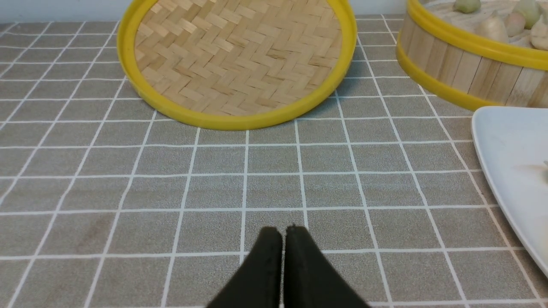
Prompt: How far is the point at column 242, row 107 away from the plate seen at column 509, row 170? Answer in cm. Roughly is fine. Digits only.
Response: 24

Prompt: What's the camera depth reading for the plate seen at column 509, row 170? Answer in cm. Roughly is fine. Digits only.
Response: 32

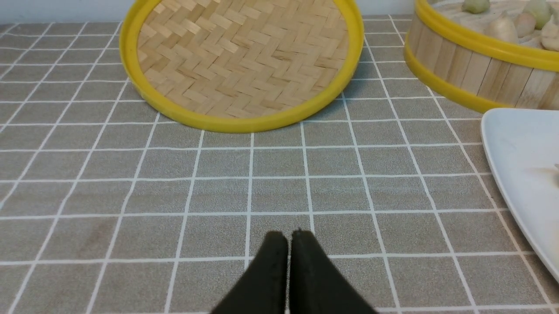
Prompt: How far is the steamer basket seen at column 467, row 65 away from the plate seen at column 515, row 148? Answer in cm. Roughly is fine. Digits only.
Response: 10

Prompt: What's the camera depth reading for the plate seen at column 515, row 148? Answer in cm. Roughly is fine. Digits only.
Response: 34

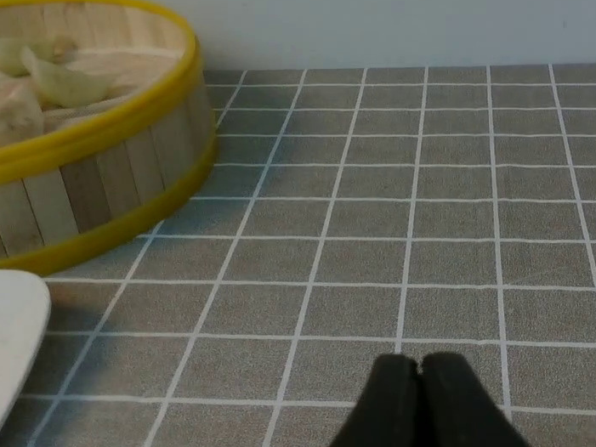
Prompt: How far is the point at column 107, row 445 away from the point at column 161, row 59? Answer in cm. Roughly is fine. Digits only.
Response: 30

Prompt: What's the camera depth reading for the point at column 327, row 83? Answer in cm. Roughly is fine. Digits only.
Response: 59

